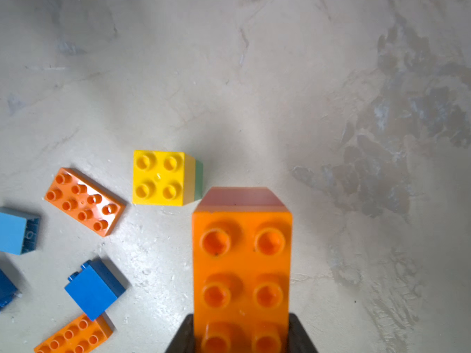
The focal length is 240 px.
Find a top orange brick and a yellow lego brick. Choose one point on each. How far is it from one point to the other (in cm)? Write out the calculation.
Top orange brick: pixel (93, 207), depth ≈ 21.6 cm
Yellow lego brick: pixel (163, 173), depth ≈ 14.8 cm
Difference in the image plane ≈ 8.9 cm
Depth difference = 21.6 - 14.8 = 6.8 cm
Total distance = √(difference in the image plane² + depth difference²) = √(8.9² + 6.8²) = 11.2 cm
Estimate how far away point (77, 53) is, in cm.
21.9
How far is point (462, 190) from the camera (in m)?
0.230
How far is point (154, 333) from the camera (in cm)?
23.1
